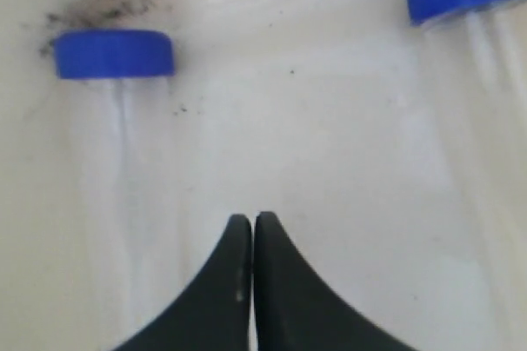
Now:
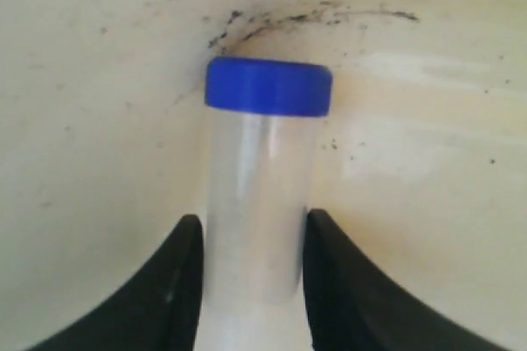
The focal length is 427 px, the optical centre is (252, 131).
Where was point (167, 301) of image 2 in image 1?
on the gripper
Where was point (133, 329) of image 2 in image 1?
on the gripper
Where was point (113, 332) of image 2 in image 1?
on the gripper
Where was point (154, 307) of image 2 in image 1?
on the gripper
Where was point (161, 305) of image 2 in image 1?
on the gripper
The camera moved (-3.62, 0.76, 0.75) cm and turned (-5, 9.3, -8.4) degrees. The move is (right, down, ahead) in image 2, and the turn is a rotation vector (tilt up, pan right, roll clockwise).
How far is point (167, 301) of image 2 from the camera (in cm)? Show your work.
Match in image 1: it moves with the camera, so can't triangulate
Depth by eye ≈ 7.5 cm
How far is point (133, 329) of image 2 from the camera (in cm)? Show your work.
Match in image 1: it moves with the camera, so can't triangulate
Depth by eye ≈ 6.5 cm
